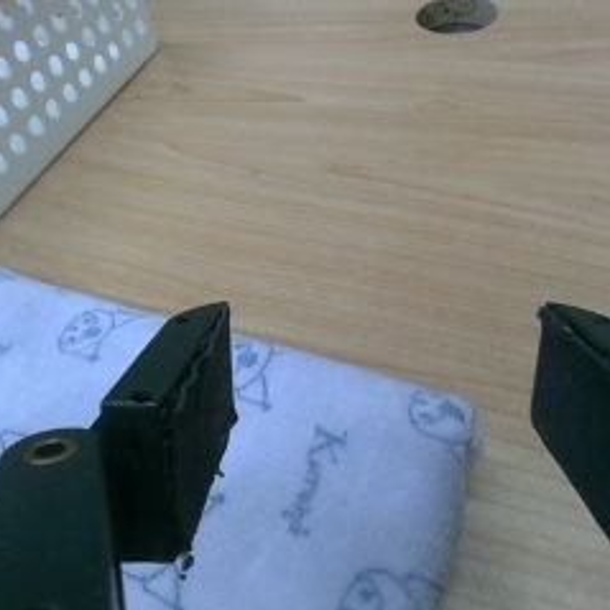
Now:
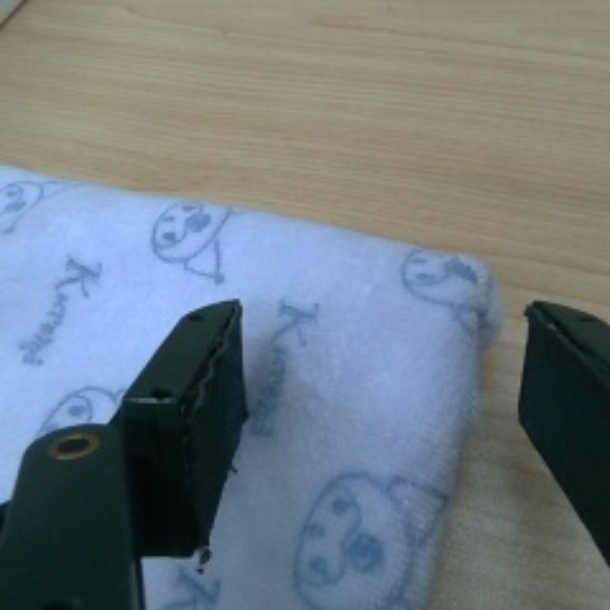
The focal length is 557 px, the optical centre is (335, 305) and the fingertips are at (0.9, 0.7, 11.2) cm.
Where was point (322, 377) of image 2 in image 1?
[351, 491]
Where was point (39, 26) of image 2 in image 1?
[93, 157]
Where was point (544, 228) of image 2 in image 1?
[517, 362]
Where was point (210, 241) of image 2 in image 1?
[258, 376]
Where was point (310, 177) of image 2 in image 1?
[327, 307]
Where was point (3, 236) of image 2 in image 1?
[89, 362]
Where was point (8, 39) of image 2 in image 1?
[66, 167]
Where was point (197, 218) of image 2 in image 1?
[247, 355]
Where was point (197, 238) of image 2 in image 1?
[248, 372]
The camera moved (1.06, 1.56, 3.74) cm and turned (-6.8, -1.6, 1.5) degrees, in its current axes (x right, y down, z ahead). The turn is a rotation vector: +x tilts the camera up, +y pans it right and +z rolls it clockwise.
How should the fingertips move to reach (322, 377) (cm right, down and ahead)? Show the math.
Same point in image 1: (351, 491)
Lens distortion: small
Without the rotation = (351, 491) rotated by (6.8, 1.6, -1.5) degrees = (370, 420)
Parallax in x = 370 - 322 = 48 px
Pixels from centre = 370 - 335 = 35 px
Depth = (focal length * move right - pixels from centre * move ahead) / parallax = (557 * 1.06 - 35 * 3.74) / 48 = (590.42 - 130.9) / 48 = 459.52 / 48 = 9.6 cm
Right of the camera = (x - centre x) * depth / focal length = (322 - 335) * 9.6 / 557 = -0.2 cm
Down from the camera = (y - centre y) * depth / focal length = (377 - 305) * 9.6 / 557 = 1.2 cm
Offset = (right, down, depth) - fingertips = (-0.2, 1.2, 9.6) - (0.9, 0.7, 11.2) = (-1.1, 0.5, -1.6) cm
Would the fingertips close on that exact spot? yes
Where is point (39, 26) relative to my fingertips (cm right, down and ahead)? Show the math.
Same point in image 1: (93, 157)
Lens distortion: small
Without the rotation = (93, 157) rotated by (6.8, 1.6, -1.5) degrees = (98, 92)
Parallax in y = 92 - 26 = 66 px
Pixels from centre = 92 - 305 = -213 px
Depth = (focal length * move down - pixels from centre * move ahead) / parallax = (557 * 1.56 - (-213) * 3.74) / 66 = (868.92 - (-796.62)) / 66 = 1665.54 / 66 = 25.2 cm
Right of the camera ~ -13.5 cm
Down from the camera ~ -12.7 cm
Offset = (right, down, depth) - fingertips = (-13.5, -12.7, 25.2) - (0.9, 0.7, 11.2) = (-14.4, -13.4, 14.0) cm
Would the fingertips close on that exact spot? no
